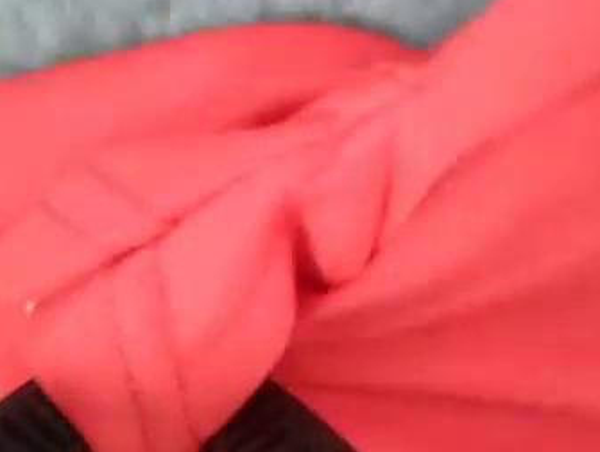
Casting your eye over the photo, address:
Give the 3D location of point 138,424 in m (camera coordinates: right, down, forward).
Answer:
(-0.023, 0.028, 0.114)

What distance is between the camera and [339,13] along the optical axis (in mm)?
116

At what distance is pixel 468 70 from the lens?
114 mm

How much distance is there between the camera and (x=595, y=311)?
12.7cm

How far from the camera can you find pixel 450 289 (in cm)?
12.2

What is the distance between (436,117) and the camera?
0.379 ft

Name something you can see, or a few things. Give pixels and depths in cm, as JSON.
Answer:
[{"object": "red shirt", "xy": [522, 241], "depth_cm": 12.0}]

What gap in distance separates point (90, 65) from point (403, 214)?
0.163 feet

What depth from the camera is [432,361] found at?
128 mm

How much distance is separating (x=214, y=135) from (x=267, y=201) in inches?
0.47

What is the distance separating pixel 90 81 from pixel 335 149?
0.117ft

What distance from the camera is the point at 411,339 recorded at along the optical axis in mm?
127

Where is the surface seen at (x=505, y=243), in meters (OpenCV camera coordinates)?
(0.029, 0.002, 0.120)

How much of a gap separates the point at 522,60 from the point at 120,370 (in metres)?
0.070

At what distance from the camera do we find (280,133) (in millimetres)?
113
